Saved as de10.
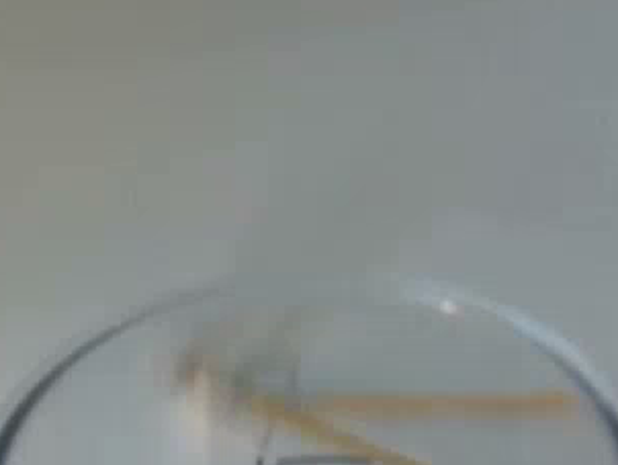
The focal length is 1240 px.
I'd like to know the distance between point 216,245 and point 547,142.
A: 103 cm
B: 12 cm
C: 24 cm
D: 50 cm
C: 24 cm
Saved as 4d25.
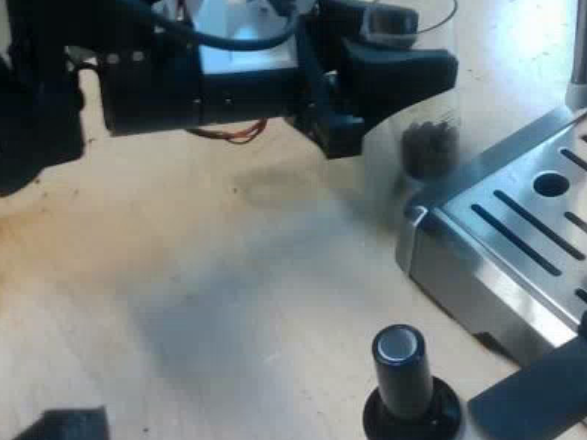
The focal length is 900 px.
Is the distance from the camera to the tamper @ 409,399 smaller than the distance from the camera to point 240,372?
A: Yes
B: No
A: Yes
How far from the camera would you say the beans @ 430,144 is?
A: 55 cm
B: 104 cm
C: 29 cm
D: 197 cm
A: 55 cm
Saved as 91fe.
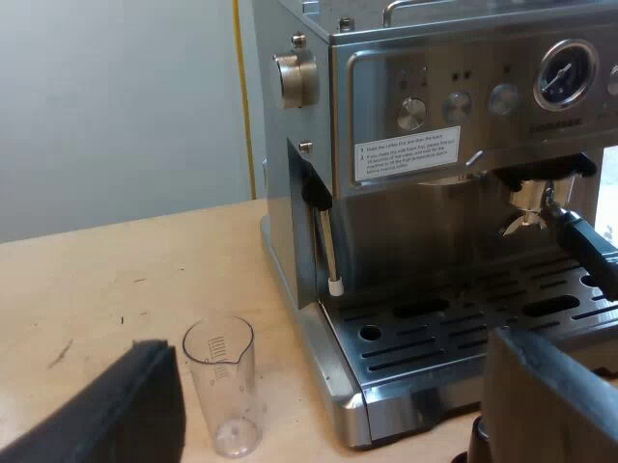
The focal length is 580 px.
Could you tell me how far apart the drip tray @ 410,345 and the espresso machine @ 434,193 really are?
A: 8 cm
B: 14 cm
B: 14 cm
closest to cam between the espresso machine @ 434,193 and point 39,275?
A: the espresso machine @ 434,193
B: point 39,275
A: the espresso machine @ 434,193
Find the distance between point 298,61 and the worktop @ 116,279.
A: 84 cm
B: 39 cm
B: 39 cm
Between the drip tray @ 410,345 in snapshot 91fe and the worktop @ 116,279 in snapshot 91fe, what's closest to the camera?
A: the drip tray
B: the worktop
A: the drip tray
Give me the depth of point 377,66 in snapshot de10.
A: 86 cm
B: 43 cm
A: 86 cm
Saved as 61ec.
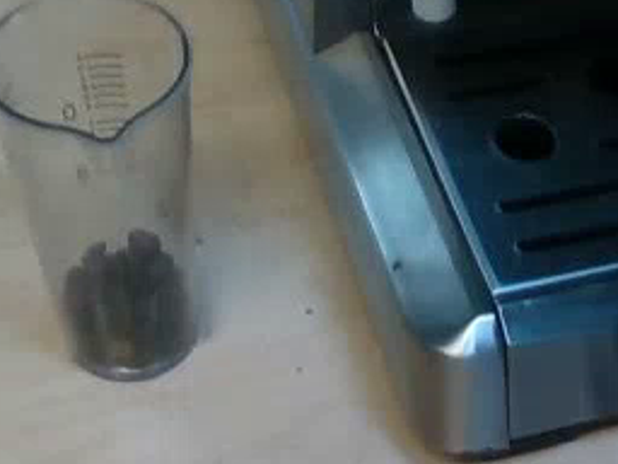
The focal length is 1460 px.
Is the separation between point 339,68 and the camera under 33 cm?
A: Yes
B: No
B: No
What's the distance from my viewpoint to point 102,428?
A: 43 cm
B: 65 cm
A: 43 cm
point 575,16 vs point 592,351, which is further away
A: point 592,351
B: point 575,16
B: point 575,16
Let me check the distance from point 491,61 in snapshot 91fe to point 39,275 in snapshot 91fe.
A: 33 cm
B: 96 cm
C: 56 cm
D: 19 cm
C: 56 cm
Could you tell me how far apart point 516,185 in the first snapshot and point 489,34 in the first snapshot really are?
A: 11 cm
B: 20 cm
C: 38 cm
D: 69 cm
A: 11 cm
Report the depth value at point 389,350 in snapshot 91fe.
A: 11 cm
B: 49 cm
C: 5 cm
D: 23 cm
B: 49 cm
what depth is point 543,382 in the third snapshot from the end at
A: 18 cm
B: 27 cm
B: 27 cm
